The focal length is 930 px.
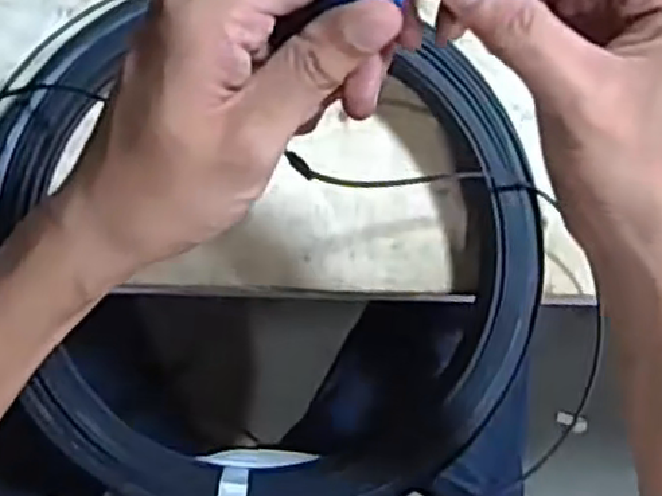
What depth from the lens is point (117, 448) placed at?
0.509 metres

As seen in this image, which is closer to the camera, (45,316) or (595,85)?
(595,85)

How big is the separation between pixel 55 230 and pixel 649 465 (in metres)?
0.253

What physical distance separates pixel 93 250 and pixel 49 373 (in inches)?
8.67

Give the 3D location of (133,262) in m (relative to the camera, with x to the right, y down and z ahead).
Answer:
(-0.067, 0.005, 0.322)

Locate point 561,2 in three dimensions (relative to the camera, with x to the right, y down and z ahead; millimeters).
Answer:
(82, -88, 327)

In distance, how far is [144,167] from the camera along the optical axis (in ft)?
0.983

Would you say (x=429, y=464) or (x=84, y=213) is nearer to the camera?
(x=84, y=213)

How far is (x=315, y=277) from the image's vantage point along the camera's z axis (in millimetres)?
564

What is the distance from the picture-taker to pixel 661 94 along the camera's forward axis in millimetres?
293

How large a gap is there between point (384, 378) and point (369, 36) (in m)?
0.396

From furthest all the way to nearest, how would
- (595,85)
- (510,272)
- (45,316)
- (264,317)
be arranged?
1. (264,317)
2. (510,272)
3. (45,316)
4. (595,85)

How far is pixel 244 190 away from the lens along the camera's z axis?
0.311 meters

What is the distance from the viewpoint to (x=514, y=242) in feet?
1.715

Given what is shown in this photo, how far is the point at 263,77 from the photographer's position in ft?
0.999

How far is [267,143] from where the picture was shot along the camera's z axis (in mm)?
304

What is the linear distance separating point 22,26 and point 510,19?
0.361m

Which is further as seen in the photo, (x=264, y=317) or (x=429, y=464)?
(x=264, y=317)

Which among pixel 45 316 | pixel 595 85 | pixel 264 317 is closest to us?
pixel 595 85

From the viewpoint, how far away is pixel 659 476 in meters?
0.377

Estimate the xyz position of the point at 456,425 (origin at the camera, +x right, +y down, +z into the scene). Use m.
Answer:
(0.073, 0.103, 0.533)

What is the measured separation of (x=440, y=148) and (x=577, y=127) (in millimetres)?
280

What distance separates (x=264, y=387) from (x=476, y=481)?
73.0 centimetres
